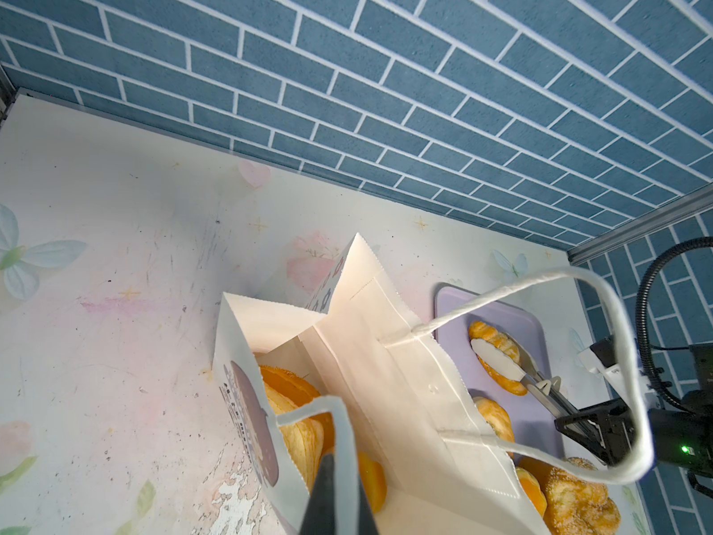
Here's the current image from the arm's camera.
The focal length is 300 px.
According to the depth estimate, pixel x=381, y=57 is 44 cm from the camera.
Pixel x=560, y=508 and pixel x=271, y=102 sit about 71 cm from each other.
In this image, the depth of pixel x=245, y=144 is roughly 53 cm.
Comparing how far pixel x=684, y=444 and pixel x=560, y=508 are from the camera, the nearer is pixel x=684, y=444.
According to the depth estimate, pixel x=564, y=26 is 42 cm from the camera.
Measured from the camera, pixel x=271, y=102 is 48 cm away.
